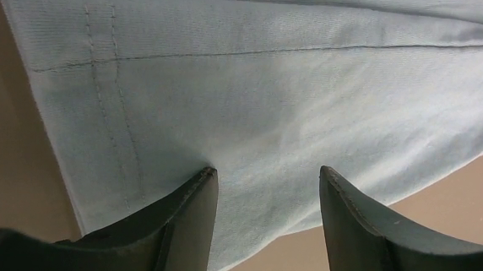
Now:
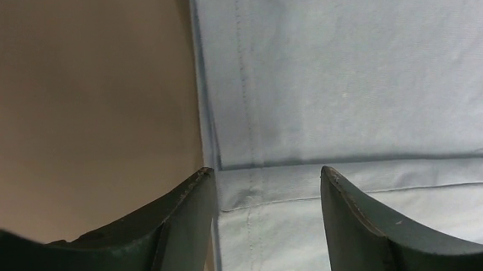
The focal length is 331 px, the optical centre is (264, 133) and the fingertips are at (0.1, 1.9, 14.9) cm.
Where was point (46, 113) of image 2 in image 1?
out of view
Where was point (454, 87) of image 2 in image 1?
out of view
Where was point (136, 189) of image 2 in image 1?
out of view
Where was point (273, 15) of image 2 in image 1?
out of view
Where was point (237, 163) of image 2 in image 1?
out of view
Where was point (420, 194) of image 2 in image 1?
[365, 57]
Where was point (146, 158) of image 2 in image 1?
out of view
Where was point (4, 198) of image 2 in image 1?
out of view
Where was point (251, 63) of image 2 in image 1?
out of view
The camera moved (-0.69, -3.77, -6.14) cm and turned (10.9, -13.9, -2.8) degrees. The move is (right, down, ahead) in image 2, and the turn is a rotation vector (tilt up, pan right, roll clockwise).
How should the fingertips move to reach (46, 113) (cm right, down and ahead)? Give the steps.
Same point in image 1: out of view, so can't triangulate
Estimated depth: about 13.7 cm
Right of the camera = (x - centre x) * depth / focal length = (46 - 264) * 13.7 / 331 = -9.0 cm
Down from the camera = (y - centre y) * depth / focal length = (113 - 133) * 13.7 / 331 = -0.8 cm
Offset = (right, down, depth) - fingertips = (-9.0, -0.8, 13.7) - (0.1, 1.9, 14.9) = (-9.1, -2.7, -1.2) cm
If I closed now, would that point be between the fingertips? no
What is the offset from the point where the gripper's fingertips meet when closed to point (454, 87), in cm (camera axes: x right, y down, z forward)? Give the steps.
Same point in image 1: out of view, so can't triangulate
Estimated depth: about 18.5 cm
Right of the camera: about 10.8 cm
Down from the camera: about -2.6 cm
Offset = (right, down, depth) - fingertips = (10.8, -2.6, 18.5) - (0.1, 1.9, 14.9) = (10.7, -4.5, 3.6) cm
If I closed now, would that point be between the fingertips? no
